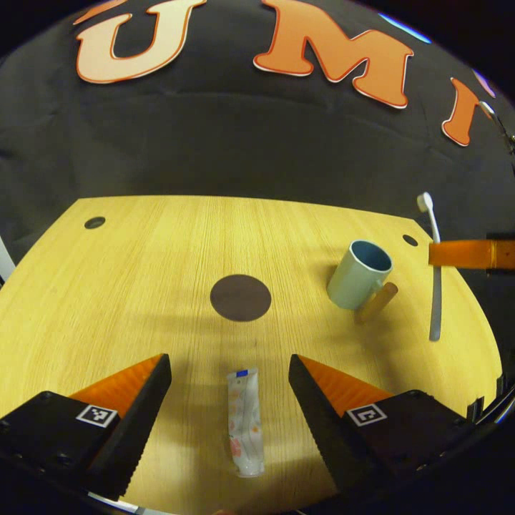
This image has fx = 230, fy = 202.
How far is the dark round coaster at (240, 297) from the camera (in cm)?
30.8
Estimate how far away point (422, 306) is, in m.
0.29
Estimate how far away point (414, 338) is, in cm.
24.9
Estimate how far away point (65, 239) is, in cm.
38.2
